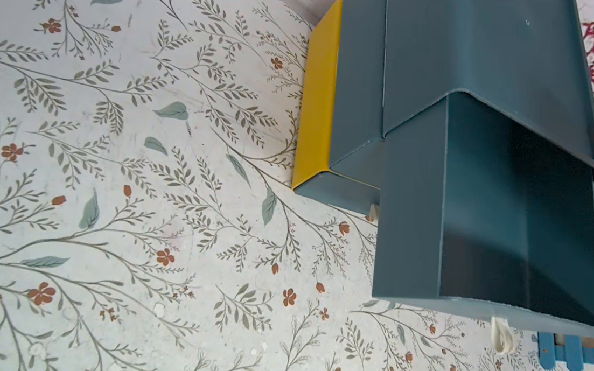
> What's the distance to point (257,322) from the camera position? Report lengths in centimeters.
Estimated at 34.2cm.
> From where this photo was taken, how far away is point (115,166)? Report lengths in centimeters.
Somewhere near 32.5cm.
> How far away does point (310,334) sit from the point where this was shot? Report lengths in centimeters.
Somewhere near 36.2cm.
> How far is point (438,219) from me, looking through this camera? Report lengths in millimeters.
Depth: 208mm.
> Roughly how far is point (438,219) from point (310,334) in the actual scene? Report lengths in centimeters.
Just about 20.9cm.
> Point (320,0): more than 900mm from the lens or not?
No.
